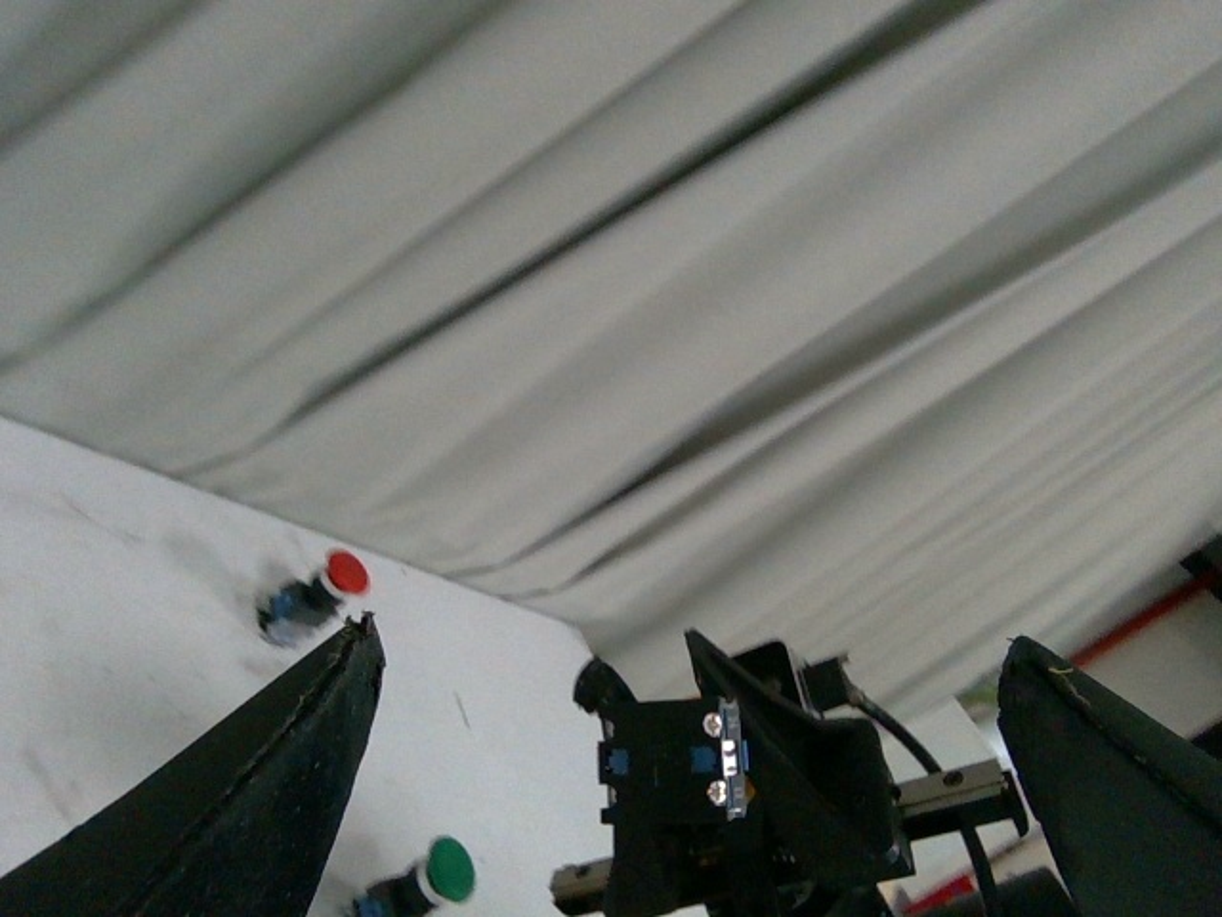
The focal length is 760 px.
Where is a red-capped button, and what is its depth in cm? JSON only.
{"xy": [325, 591], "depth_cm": 53.7}
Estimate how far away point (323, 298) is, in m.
0.450
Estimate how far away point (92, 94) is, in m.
0.329
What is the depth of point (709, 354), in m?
0.680
